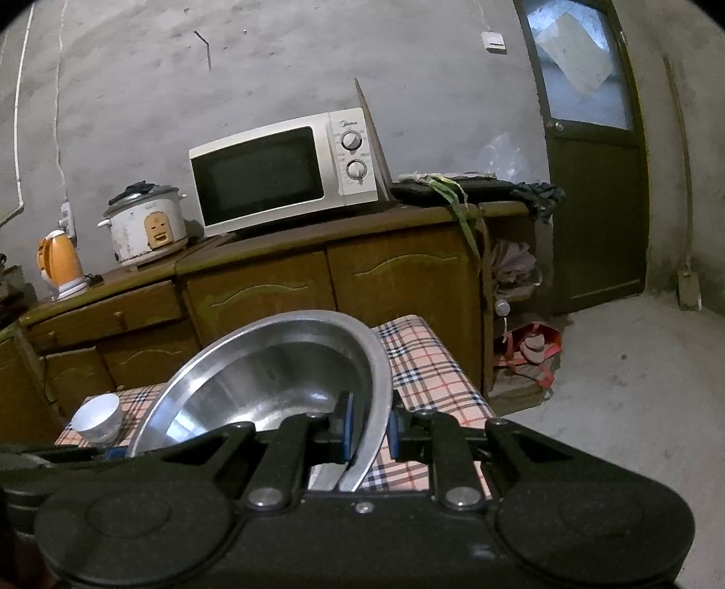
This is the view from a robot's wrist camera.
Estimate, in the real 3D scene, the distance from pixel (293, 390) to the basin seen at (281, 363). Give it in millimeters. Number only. 18
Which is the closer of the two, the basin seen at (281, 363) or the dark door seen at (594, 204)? basin
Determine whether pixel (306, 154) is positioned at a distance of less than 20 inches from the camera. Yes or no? No
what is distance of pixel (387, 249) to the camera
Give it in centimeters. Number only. 79.8
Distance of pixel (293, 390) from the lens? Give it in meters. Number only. 0.200
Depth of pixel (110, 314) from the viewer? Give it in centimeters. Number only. 76.4
